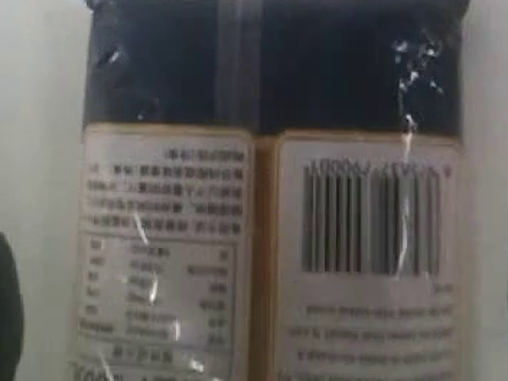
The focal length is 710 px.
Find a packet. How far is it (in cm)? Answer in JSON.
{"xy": [269, 312], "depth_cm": 14.4}
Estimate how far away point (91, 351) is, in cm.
14.9
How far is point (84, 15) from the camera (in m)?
0.18
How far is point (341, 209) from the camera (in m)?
0.15
